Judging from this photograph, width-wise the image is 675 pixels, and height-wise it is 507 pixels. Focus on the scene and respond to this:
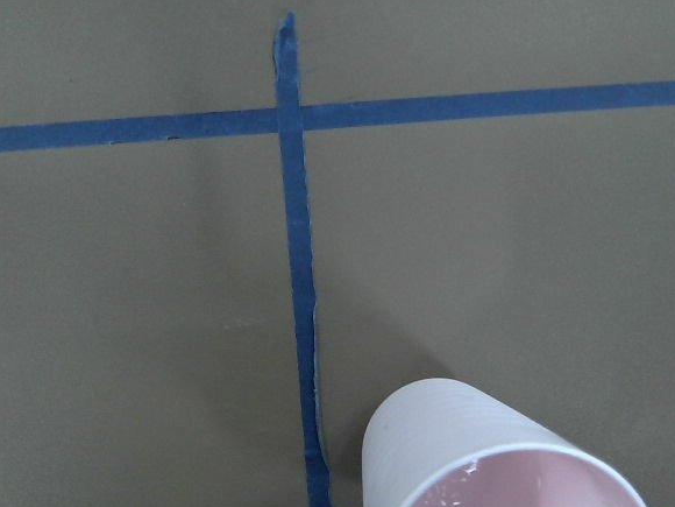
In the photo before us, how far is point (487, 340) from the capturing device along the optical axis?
0.226 m

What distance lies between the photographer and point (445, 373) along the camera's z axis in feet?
0.738

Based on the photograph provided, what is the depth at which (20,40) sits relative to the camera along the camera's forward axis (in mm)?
216

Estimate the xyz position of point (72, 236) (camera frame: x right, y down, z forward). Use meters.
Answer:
(-0.107, -0.007, 0.218)

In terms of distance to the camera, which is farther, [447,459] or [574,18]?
[574,18]

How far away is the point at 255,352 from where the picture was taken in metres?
0.222

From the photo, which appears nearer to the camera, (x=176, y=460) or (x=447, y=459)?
(x=447, y=459)

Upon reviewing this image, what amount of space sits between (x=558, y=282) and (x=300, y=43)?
144 mm

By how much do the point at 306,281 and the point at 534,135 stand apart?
112 millimetres

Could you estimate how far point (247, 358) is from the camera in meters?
0.222

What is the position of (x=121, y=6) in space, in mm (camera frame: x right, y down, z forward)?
(-86, -99, 217)

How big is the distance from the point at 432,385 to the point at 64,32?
0.670 ft

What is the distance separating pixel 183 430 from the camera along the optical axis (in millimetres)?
221

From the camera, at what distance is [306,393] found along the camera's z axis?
0.731ft

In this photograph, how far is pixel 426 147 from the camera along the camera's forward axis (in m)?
0.223

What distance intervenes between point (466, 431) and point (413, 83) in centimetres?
13.6

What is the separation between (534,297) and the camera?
0.226 metres

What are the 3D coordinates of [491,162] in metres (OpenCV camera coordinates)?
(0.064, -0.037, 0.224)

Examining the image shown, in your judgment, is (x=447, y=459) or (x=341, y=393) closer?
(x=447, y=459)

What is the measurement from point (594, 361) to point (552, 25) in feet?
0.462

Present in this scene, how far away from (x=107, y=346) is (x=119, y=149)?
0.080 metres
